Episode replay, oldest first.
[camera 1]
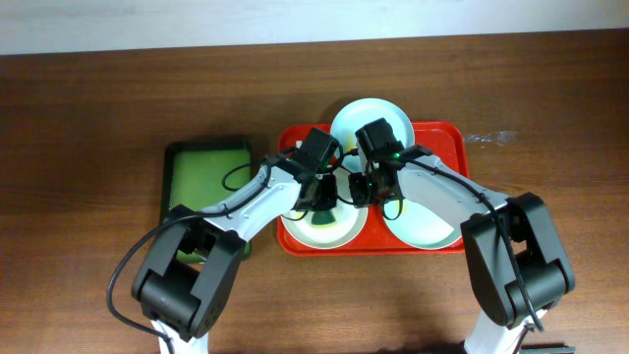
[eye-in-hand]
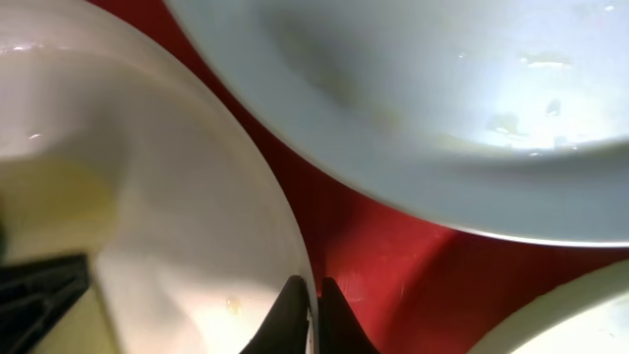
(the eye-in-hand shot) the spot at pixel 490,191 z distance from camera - 81 mm
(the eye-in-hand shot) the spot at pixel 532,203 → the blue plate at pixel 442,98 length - 34 mm
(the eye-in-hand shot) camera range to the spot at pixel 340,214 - 96 mm
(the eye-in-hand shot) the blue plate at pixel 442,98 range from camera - 83 mm
